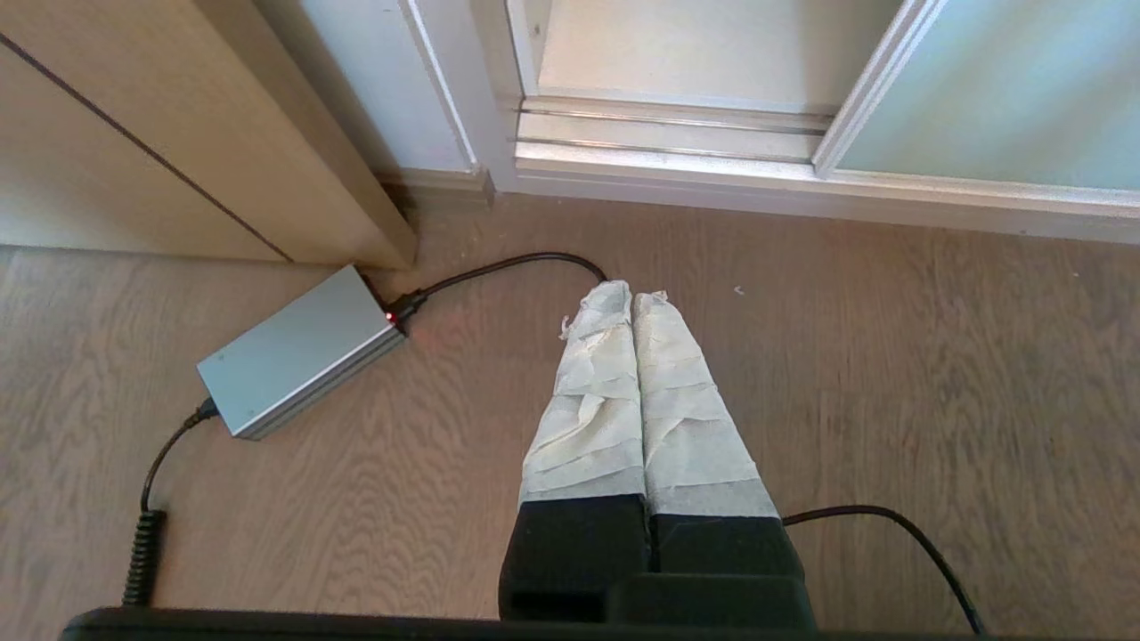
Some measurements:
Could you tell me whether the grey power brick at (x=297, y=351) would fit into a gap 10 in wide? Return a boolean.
true
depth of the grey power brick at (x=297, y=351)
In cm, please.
about 66.6 cm
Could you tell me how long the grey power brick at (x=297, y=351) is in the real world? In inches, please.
about 8.3 in
